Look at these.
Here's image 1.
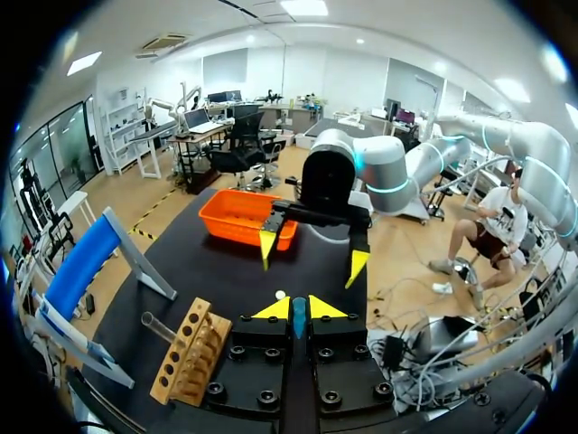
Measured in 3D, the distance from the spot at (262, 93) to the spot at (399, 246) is 4.92 meters.
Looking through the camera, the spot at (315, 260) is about 0.54 meters away.
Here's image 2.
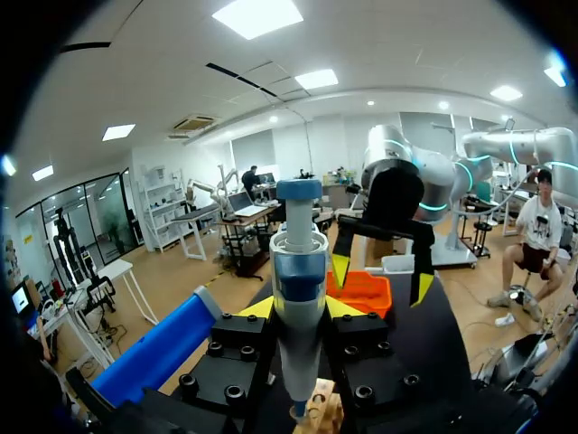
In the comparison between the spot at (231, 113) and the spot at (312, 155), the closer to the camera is the spot at (231, 113).
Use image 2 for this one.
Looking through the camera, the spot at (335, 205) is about 3.94 meters away.
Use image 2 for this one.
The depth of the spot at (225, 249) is 2.87 meters.
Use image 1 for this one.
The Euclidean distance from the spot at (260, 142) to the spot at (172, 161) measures 2.27 meters.
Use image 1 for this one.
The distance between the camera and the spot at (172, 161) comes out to 2.91 meters.
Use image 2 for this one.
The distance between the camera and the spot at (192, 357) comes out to 1.11 meters.
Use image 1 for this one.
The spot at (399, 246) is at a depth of 1.68 meters.
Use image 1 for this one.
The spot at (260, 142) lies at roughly 1.83 meters from the camera.
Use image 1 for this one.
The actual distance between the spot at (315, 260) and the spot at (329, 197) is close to 0.31 meters.
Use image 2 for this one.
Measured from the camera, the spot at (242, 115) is 3.67 meters away.
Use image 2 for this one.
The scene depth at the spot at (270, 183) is 5.71 meters.
